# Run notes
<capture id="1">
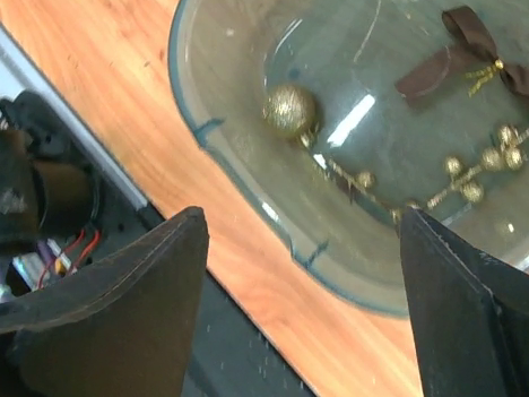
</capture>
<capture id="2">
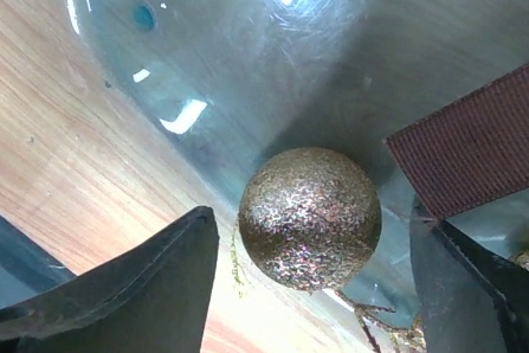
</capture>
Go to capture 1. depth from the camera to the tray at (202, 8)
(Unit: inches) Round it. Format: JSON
{"result_in": 12}
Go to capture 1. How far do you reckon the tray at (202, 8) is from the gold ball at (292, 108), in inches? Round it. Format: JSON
{"result_in": 3}
